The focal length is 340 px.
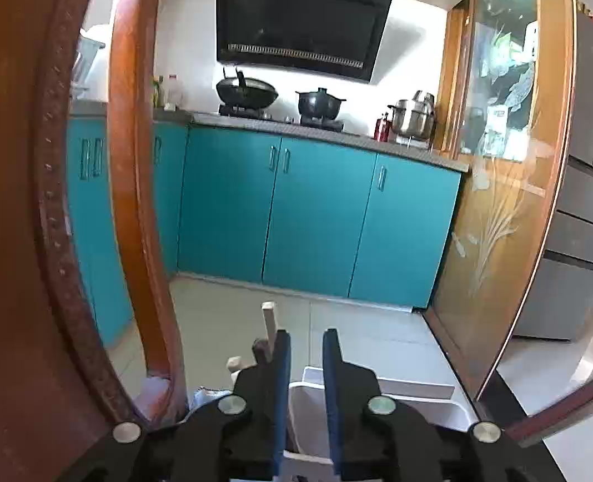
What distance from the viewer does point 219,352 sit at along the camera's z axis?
3.771ft

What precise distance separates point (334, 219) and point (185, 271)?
0.77 metres

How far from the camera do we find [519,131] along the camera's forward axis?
1031 millimetres

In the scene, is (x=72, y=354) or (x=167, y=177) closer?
(x=72, y=354)

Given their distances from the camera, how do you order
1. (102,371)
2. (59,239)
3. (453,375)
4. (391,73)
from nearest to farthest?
1. (59,239)
2. (102,371)
3. (453,375)
4. (391,73)

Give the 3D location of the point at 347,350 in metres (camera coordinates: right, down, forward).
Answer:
(0.203, 0.432, 1.298)

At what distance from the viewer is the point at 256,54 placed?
67.18 inches

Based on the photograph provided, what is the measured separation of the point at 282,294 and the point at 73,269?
1.51m

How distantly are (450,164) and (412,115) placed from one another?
17.13 inches

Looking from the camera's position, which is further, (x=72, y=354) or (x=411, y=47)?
(x=411, y=47)

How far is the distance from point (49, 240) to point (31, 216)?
0.054ft

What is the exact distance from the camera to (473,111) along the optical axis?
4.779ft

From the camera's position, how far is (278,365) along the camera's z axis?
0.10 meters

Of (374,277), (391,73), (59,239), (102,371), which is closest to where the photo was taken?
(59,239)

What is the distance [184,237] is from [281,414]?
5.220 ft

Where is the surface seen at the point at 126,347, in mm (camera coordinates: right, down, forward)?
(-582, 357, 1021)

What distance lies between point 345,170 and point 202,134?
0.66 meters

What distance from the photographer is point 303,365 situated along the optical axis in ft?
3.84

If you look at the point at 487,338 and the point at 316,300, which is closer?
the point at 487,338

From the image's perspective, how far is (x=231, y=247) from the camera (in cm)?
158.6

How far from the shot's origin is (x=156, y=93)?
1713 millimetres

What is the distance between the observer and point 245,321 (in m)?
1.37

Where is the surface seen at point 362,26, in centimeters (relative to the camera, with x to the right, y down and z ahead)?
(33.6, -112.6, 151.1)
